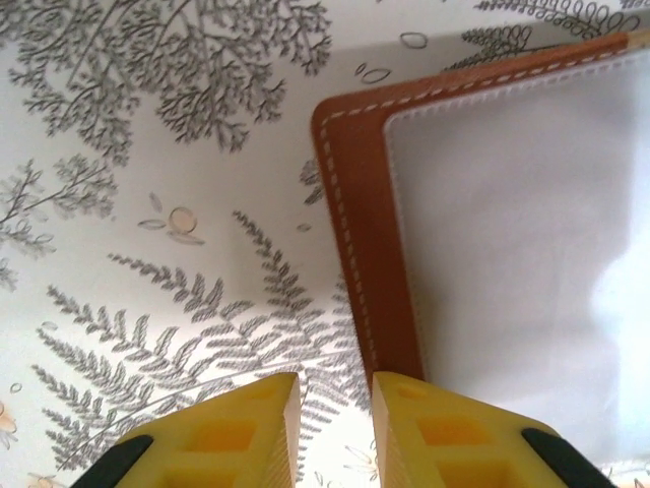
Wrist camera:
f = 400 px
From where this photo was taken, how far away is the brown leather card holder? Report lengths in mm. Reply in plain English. The distance from the camera to the brown leather card holder is 80 millimeters.
